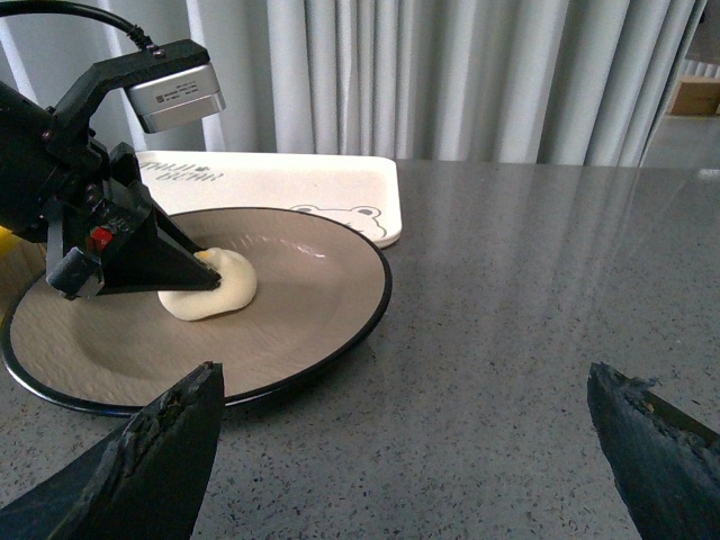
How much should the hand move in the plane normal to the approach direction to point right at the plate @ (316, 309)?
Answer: left by 3.8 centimeters, down by 10.0 centimeters
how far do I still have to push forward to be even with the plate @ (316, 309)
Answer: 17.2 centimeters
